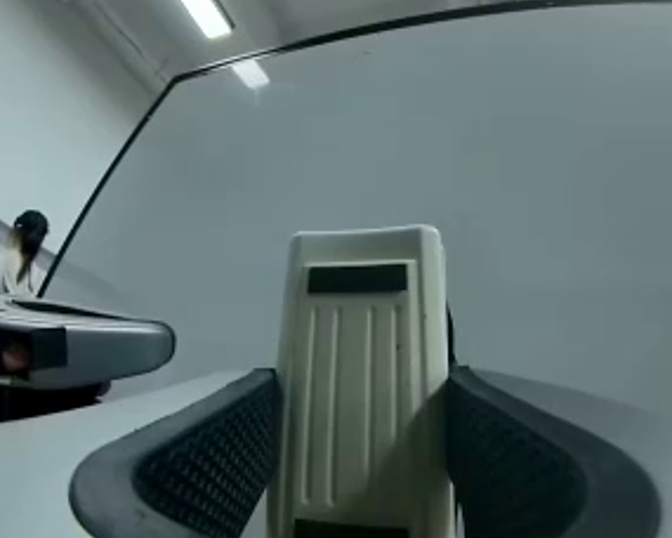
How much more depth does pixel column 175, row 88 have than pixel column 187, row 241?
20.8 centimeters.
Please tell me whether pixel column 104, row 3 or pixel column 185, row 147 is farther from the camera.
Pixel column 104, row 3.
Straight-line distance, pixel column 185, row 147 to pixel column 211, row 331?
27.3 centimeters.
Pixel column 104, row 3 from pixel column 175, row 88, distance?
237.4 centimeters.
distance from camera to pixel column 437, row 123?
27.4 centimeters.
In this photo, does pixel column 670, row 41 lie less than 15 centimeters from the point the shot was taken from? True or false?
False.
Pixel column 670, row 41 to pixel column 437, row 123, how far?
24.3 centimeters.
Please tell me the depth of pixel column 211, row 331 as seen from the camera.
28.6 centimeters.
